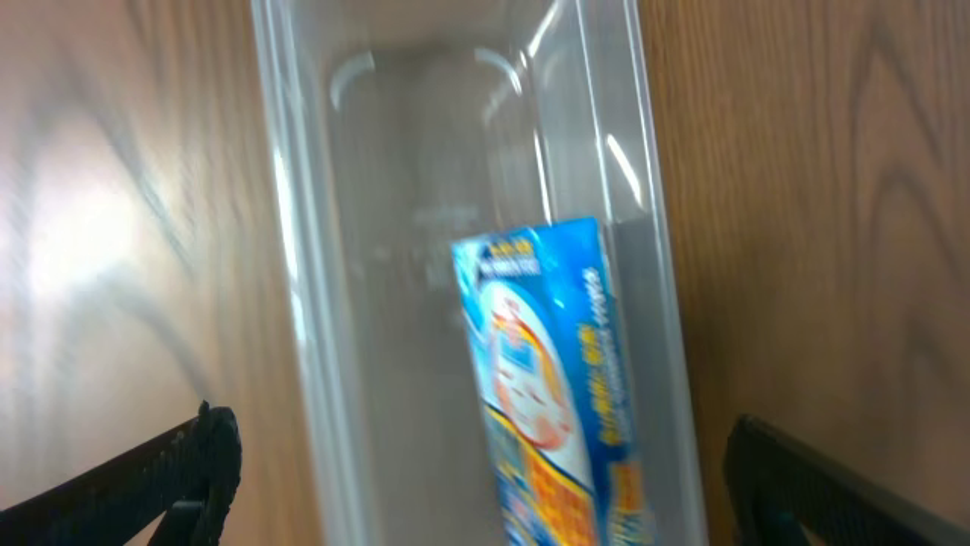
How far should the hand move laterally to line up with the container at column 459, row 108 in cm?
Answer: 1.2 cm to the left
Is the container still farther away than 30 cm along the line the tool tip is pointing? Yes or no?
Answer: No
